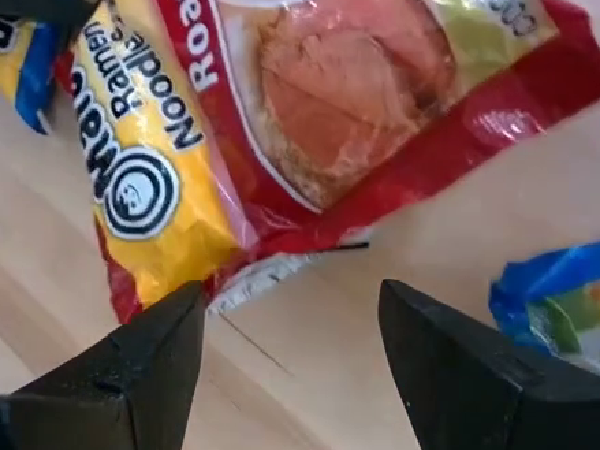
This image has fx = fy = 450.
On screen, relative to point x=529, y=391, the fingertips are higher.
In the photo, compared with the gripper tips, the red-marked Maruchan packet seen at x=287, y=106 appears higher.
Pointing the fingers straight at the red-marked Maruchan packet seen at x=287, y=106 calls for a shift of 0.004 metres left and 0.045 metres up.
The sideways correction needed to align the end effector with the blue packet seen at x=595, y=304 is 0.058 metres right.
